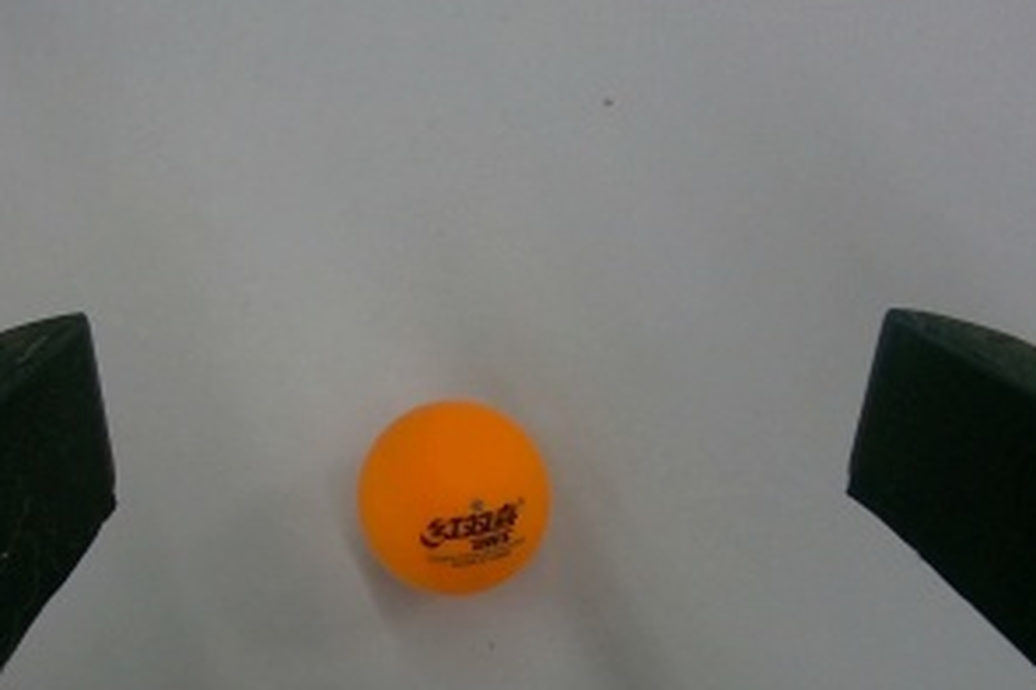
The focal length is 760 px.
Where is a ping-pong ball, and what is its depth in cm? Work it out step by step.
Pixel: (456, 485)
Edge pixels: (385, 429), (521, 566)
Span in pixels = √((521 - 385)² + (566 - 429)²) = 193 px
True span ≈ 3.8 cm
Depth = focal length · true span / span in pixels = 760 · 3.8 / 193 = 15.0 cm
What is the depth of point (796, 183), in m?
0.206
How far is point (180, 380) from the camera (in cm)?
19.1
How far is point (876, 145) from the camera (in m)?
0.210
